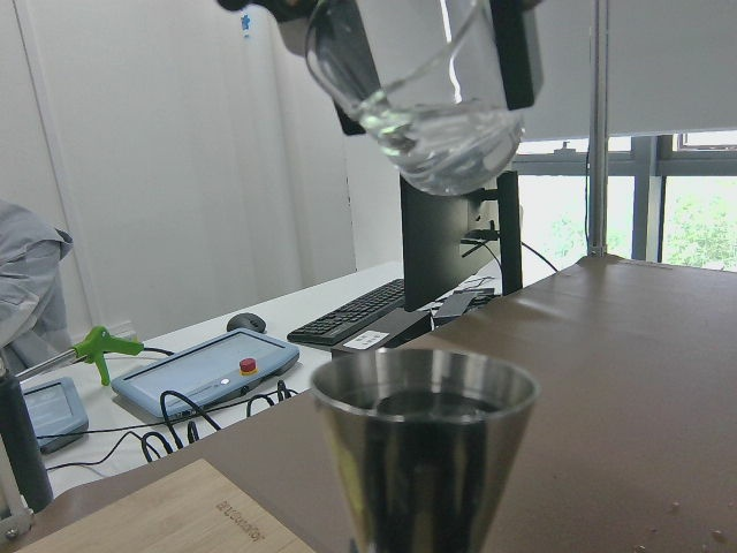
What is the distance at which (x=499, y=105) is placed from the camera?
17.4 centimetres

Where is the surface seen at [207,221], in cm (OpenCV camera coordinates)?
(-80.8, -29.0, 268.4)

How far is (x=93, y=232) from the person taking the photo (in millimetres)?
2328

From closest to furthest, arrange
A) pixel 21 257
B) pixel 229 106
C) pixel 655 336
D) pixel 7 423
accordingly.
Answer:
pixel 7 423 → pixel 655 336 → pixel 21 257 → pixel 229 106

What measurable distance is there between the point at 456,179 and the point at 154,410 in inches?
33.13

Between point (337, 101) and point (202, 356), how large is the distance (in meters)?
0.975

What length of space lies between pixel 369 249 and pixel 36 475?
1.909 meters

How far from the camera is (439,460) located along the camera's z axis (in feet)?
0.300

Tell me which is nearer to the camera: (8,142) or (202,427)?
(202,427)

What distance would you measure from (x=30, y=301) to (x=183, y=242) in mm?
1528

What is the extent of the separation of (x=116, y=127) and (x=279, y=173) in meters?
0.724

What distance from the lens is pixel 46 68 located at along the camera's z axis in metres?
2.124

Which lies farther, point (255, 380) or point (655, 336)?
point (255, 380)

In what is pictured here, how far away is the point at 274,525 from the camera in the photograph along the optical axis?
463 millimetres

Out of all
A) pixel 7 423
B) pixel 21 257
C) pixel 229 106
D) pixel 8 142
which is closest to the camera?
pixel 7 423

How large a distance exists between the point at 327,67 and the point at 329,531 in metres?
0.414

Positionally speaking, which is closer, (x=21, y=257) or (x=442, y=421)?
(x=442, y=421)

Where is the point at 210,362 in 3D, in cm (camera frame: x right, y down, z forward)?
(-31.3, 16.3, 105.4)

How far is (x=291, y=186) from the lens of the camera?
2.575 meters

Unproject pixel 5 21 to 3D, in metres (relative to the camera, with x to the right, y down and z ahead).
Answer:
(-1.381, -0.980, 2.014)

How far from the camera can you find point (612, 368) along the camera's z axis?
721 millimetres

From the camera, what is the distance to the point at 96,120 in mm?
2275

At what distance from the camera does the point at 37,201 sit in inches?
85.53
